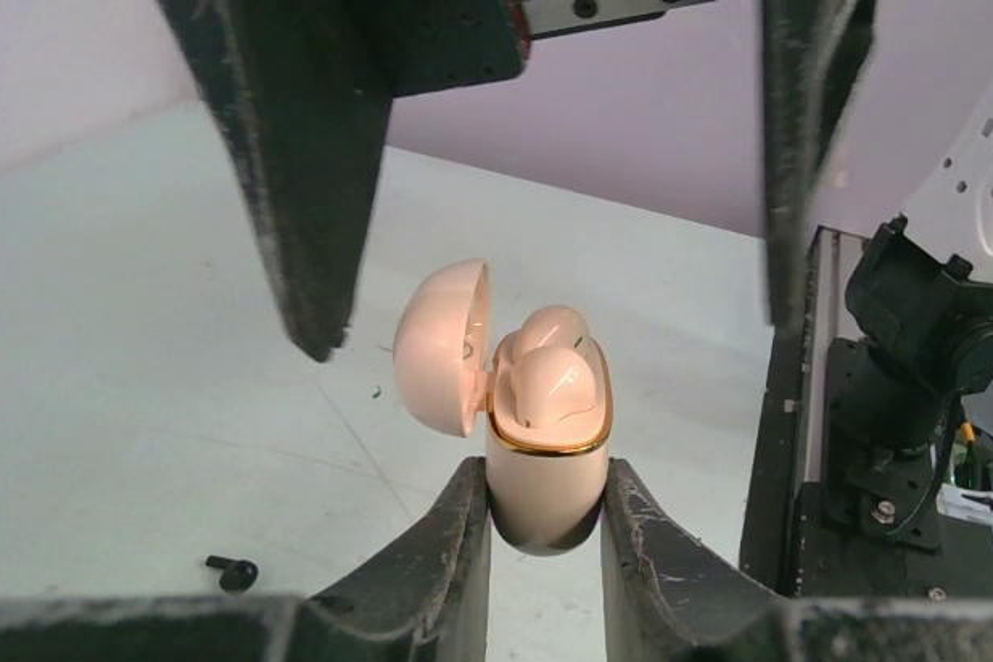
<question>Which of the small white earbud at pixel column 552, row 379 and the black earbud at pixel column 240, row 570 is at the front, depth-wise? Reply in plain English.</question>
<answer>The small white earbud is nearer.</answer>
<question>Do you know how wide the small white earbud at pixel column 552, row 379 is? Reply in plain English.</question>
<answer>Somewhere near 14 millimetres.</answer>
